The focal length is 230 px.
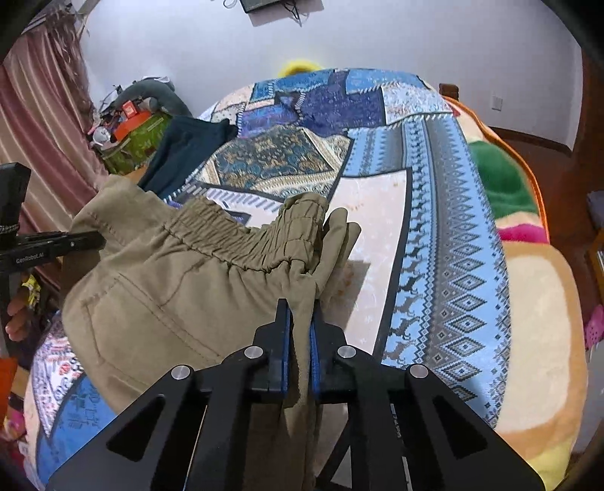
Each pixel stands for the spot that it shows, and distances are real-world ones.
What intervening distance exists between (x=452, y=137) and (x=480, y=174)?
0.264 feet

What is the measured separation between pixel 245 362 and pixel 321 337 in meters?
0.033

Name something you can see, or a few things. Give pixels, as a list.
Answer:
- striped curtain (41, 125)
- colourful blanket (529, 241)
- waistband (241, 241)

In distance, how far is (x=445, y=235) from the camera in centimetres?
16.0

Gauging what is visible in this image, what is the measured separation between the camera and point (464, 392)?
0.275ft

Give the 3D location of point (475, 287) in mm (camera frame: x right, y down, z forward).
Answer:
(117, 24, 118)

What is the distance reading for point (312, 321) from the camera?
0.103 meters

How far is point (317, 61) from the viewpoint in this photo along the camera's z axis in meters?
1.005

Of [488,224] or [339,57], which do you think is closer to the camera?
[488,224]

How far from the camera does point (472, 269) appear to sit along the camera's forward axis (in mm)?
126

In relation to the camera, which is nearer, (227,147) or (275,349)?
(275,349)

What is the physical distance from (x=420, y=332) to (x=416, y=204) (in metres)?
0.130

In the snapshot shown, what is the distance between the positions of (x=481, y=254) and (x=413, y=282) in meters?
0.057

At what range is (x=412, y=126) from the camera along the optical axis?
0.937 feet

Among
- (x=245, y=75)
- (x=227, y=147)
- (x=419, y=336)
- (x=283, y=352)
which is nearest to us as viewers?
(x=283, y=352)

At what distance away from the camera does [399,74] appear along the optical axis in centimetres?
41.8

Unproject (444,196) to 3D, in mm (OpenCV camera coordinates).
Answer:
(146, -53, 191)

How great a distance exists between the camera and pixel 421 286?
143 mm
